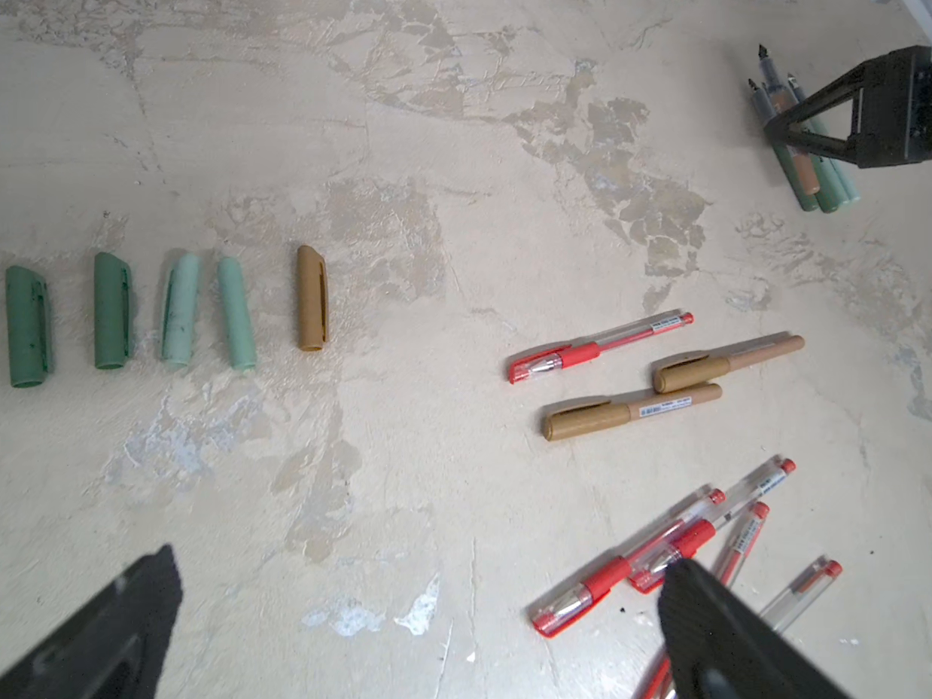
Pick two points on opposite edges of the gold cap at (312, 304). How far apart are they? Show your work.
True span ≈ 5.8 cm
Opposite edges: (311, 247), (314, 351)
Span in pixels = √((314 − 311)² + (351 − 247)²) = 104 px
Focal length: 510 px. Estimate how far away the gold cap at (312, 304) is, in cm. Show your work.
Distance = focal length × true span / span in pixels = 510 × 5.8 / 104 = 28.4 cm
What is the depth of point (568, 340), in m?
0.336
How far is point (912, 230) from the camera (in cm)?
46.0
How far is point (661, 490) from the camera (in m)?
0.321
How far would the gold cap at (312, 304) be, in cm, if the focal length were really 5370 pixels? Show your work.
Distance = focal length × true span / span in pixels = 5370 × 5.8 / 104 = 299.5 cm
